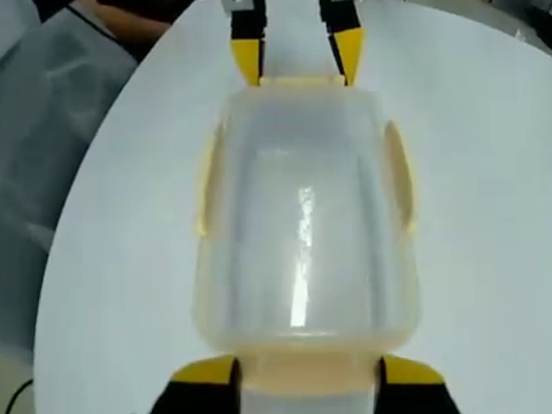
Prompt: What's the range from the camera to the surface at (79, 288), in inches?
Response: Its depth is about 8.1 inches.

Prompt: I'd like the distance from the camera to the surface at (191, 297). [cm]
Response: It's roughly 19.5 centimetres from the lens.

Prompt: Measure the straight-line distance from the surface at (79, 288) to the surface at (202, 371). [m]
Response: Around 0.195 metres.

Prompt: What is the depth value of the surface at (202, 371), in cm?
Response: The depth is 8.6 centimetres.

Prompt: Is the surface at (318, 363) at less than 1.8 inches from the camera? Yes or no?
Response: No.

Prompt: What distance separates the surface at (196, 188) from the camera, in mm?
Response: Its depth is about 241 millimetres.

